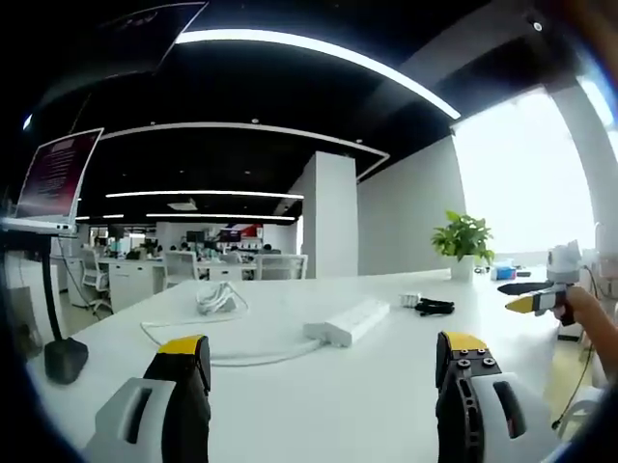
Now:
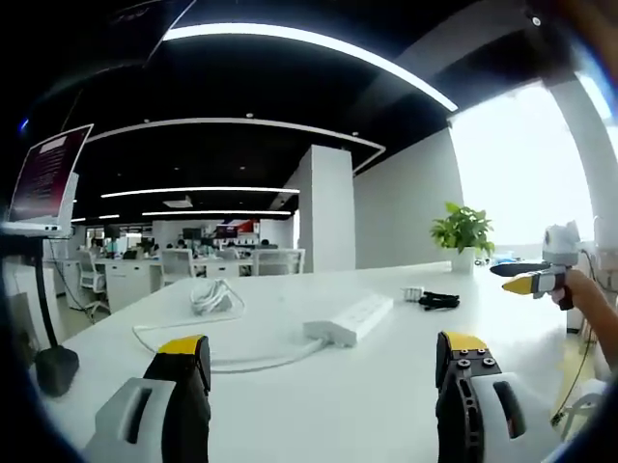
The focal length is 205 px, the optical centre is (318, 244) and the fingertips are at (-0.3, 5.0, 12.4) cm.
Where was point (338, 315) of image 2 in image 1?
[335, 318]
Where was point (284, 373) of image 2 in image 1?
[283, 370]
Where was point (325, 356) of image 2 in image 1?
[323, 355]
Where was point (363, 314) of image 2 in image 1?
[359, 318]
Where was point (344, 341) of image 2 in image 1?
[340, 342]
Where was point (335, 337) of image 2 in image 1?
[331, 337]
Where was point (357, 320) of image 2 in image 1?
[353, 323]
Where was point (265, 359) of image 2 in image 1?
[265, 355]
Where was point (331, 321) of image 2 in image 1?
[329, 322]
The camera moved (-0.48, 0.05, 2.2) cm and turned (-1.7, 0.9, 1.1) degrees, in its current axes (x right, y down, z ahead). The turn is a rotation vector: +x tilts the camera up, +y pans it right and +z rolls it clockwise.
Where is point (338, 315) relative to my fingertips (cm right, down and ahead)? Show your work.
Match in image 1: (335, 318)
Lens distortion: small
Without the rotation = (335, 318) rotated by (1.7, -0.9, -1.1) degrees = (333, 311)
Disparity in x = 333 - 338 = -5 px, too small to triangulate
Depth ≈ 31.4 cm
Right of the camera ≈ 3.2 cm
Down from the camera ≈ 11.6 cm
Offset = (right, down, depth) - fingertips = (3.2, 11.6, 31.4) - (-0.3, 5.0, 12.4) = (3.5, 6.6, 19.0) cm
Between the fingers? no
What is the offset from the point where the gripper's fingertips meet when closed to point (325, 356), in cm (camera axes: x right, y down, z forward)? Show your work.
Match in image 1: (323, 355)
Lens distortion: too large to triangulate
Depth ≈ 23.6 cm
Right of the camera ≈ 1.0 cm
Down from the camera ≈ 14.5 cm
Offset = (right, down, depth) - fingertips = (1.0, 14.5, 23.6) - (-0.3, 5.0, 12.4) = (1.3, 9.5, 11.2) cm
Between the fingers? no
